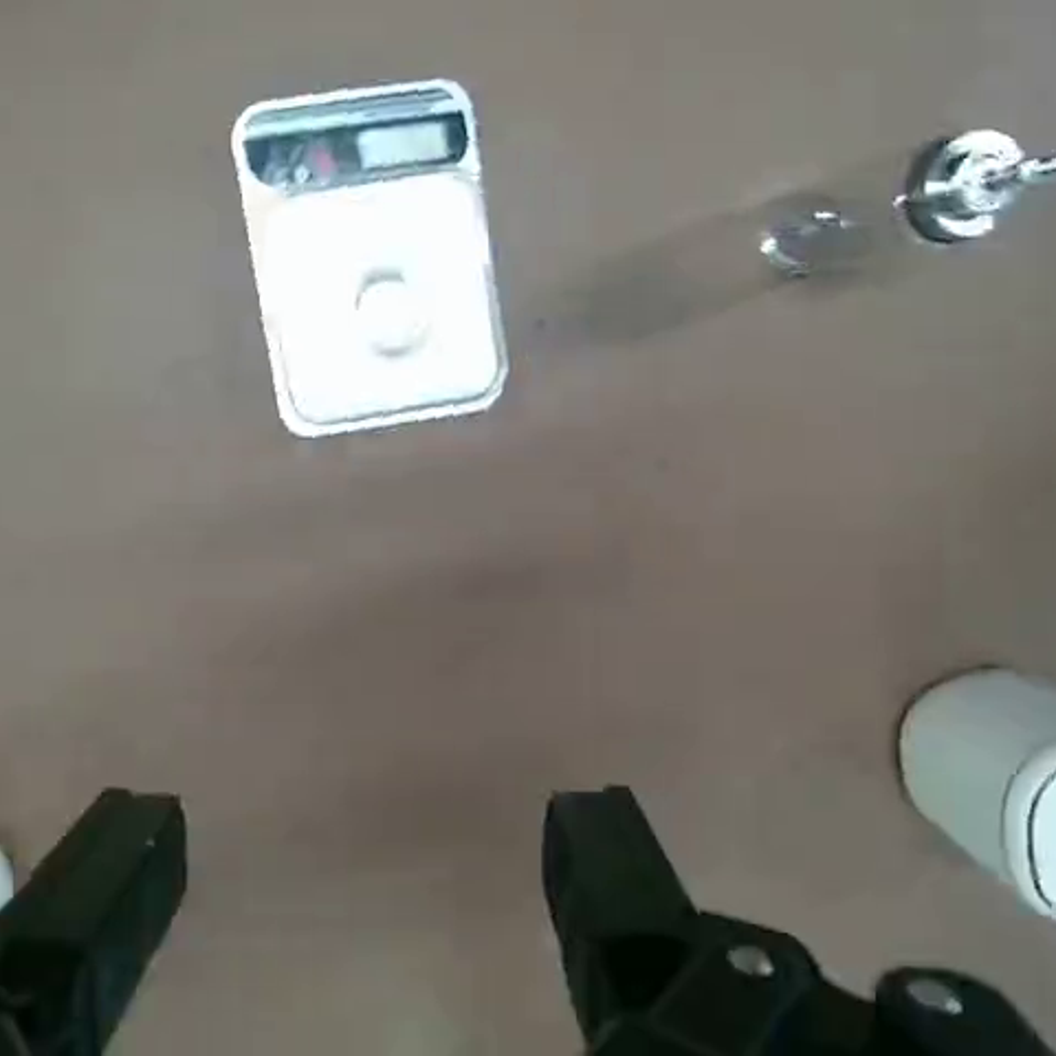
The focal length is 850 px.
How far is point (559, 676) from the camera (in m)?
0.628
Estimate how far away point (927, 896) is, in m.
0.696
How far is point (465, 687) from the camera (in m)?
0.622
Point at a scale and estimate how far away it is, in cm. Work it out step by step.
Pixel: (357, 177)
Endpoints: (348, 91), (392, 423)
Size in pixels = √((392 − 348)² + (423 − 91)²) = 335 px
Actual size ≈ 20.6 cm
Distance = focal length × actual size ÷ size in pixels = 850 × 20.6 ÷ 335 = 52.3 cm
